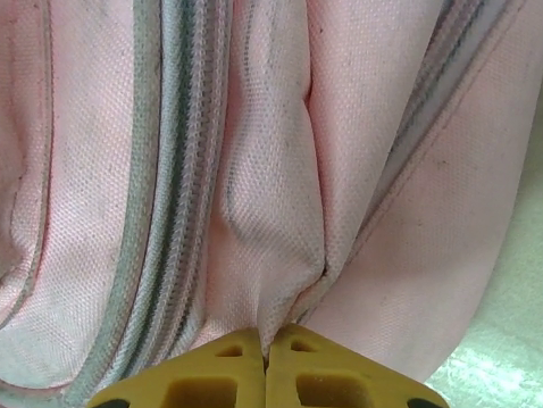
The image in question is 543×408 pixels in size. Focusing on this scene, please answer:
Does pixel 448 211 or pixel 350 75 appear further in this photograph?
pixel 448 211

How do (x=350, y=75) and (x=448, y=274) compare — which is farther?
(x=448, y=274)

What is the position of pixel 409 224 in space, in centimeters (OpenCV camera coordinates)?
(3.4, 0.5, 11.1)

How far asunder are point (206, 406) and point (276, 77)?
57 mm

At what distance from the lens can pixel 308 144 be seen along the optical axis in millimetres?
84

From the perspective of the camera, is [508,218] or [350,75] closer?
[350,75]

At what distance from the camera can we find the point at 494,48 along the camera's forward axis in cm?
9.2

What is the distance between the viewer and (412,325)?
12.7 cm

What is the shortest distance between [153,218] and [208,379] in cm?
3.4

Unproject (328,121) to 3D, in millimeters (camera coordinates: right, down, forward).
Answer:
(11, -16, 84)

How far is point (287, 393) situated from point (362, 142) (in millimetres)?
46

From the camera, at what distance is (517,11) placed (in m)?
0.089

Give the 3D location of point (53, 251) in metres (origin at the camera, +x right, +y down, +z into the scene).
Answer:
(-0.050, 0.011, 0.102)

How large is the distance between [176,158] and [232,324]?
0.038 metres

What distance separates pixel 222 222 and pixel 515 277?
0.096 meters

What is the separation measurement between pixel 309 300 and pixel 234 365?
0.023 metres

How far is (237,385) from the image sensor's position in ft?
0.231

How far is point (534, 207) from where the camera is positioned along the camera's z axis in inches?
5.05

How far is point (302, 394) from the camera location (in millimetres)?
74

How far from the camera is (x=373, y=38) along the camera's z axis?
0.078 meters

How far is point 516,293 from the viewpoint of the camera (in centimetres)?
13.5
